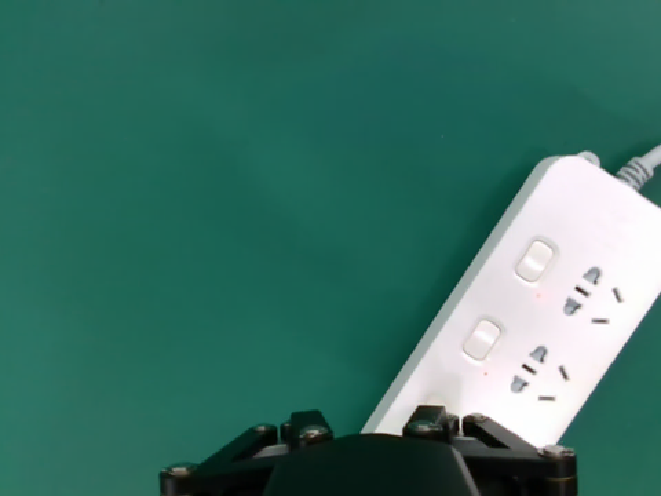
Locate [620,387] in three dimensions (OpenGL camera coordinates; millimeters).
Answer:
(144, -70, -301)

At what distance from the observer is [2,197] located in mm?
305

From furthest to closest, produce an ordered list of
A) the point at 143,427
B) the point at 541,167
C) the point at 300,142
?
the point at 143,427, the point at 300,142, the point at 541,167

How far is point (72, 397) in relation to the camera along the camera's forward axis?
12.41 inches

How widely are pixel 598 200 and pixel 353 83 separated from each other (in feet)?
0.400

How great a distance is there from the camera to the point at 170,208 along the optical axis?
0.301 meters

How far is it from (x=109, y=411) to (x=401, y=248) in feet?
0.540

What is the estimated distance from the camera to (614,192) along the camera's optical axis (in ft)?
0.862

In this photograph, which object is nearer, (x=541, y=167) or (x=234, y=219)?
(x=541, y=167)

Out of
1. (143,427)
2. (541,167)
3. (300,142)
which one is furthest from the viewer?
(143,427)

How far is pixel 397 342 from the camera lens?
0.994ft

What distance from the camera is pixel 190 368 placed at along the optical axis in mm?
310

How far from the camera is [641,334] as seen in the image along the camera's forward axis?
297 mm

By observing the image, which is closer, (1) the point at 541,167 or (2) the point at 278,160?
(1) the point at 541,167

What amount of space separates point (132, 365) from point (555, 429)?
8.02 inches

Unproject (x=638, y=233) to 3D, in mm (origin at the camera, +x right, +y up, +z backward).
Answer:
(134, 6, -264)

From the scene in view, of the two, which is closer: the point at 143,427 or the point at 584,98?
the point at 584,98

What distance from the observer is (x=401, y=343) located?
0.303m

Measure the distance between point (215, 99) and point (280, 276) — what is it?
0.287 ft

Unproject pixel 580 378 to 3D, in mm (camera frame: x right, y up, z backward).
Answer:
(113, -59, -274)

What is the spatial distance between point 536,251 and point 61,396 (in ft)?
0.781

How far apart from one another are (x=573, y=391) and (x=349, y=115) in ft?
0.537

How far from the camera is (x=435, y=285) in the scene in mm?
299
